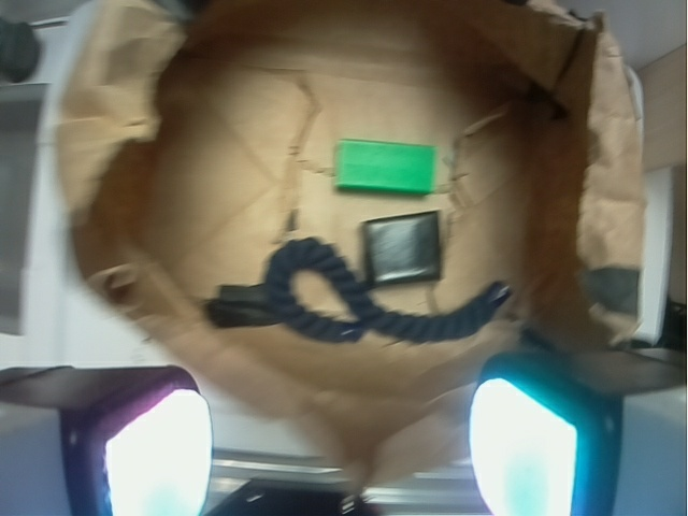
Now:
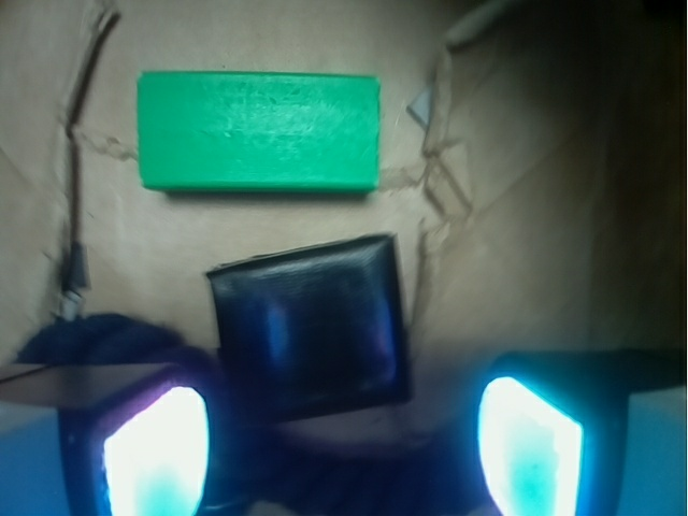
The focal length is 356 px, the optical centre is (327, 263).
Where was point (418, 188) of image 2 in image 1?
[448, 194]
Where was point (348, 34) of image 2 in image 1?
[420, 125]
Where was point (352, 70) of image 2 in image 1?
[421, 141]
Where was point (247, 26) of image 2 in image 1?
[377, 118]
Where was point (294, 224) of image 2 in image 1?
[392, 206]
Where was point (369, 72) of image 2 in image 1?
[428, 142]
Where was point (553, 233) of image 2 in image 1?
[507, 217]
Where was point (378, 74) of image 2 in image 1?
[435, 145]
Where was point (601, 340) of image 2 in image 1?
[530, 268]
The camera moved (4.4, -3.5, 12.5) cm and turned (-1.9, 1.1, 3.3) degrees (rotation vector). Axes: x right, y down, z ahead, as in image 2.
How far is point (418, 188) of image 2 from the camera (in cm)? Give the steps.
Match in image 1: (448, 194)
Lens distortion: small
Corrected for the turn = (448, 194) rotated by (1.9, -1.1, -3.3) degrees = (437, 175)
Shift in x = 437 − 418 = 19 px
Pixels from centre = 437 − 327 = 110 px
Depth = (focal length × move right − pixels from centre × move ahead) ÷ shift = (356 × 4.4 − 110 × 12.5) ÷ 19 = (1566.4 − 1375) ÷ 19 = 191.4 ÷ 19 = 10.1 cm
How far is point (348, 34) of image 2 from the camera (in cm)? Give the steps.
Match in image 1: (420, 125)
Lens distortion: too large to triangulate
Depth ≈ 9.6 cm
